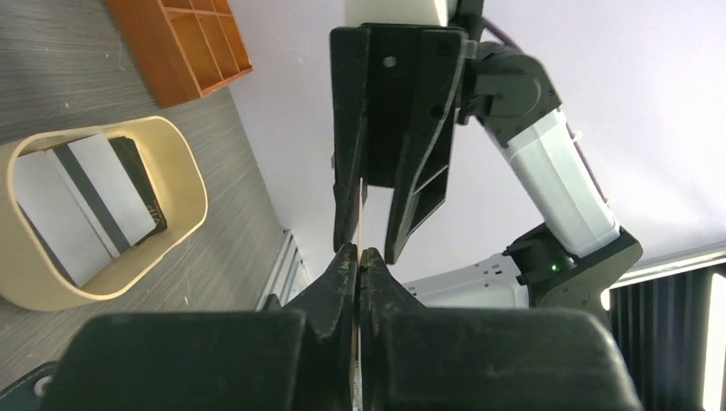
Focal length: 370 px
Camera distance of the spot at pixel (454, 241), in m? It's 0.78 m away.
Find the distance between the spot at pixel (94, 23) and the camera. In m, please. It's 0.33 m away.
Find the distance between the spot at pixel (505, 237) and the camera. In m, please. About 0.77 m from the camera.
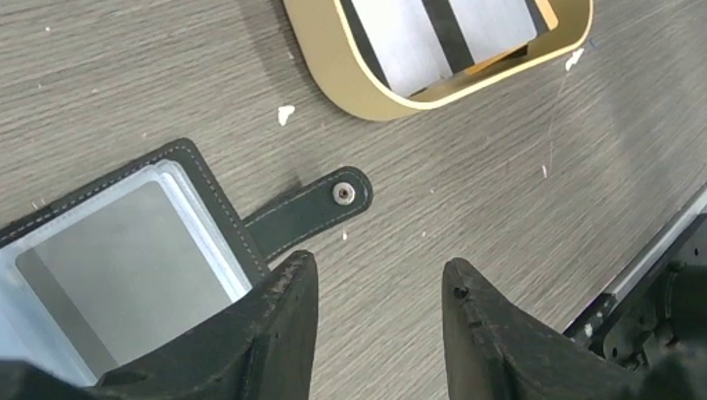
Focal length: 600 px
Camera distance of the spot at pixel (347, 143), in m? It's 0.29 m away.
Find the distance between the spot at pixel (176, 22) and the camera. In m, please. It's 0.24 m away.
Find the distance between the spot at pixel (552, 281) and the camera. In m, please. About 0.37 m from the camera.
